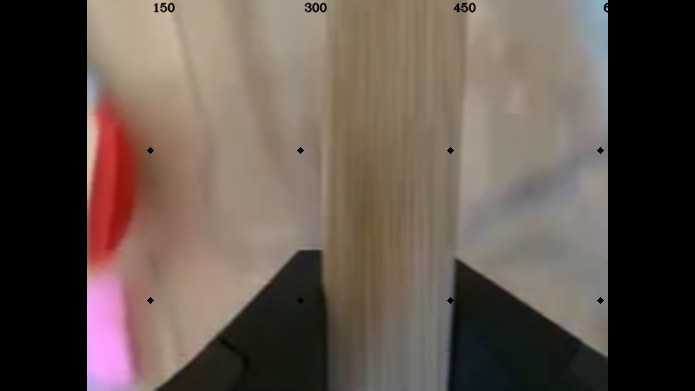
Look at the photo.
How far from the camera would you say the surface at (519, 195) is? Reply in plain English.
Somewhere near 0.348 metres.

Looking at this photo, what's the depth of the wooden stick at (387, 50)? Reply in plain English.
Approximately 0.078 metres.

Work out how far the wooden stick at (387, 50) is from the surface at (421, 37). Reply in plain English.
I get 0.004 metres.

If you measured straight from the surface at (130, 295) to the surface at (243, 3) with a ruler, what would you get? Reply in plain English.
It's about 0.182 metres.

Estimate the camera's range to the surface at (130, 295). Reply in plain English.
I'd estimate 0.397 metres.

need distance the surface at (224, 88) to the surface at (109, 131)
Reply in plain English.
About 0.069 metres, straight-line.

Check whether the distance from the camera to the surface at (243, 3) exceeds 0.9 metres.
No

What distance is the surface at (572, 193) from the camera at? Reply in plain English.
Roughly 0.342 metres from the viewpoint.

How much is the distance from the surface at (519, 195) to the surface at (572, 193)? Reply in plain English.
About 0.025 metres.

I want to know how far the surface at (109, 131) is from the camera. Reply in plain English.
Close to 0.382 metres.

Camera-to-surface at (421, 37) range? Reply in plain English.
Looks like 0.077 metres.

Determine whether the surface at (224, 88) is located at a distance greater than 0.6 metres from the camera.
No

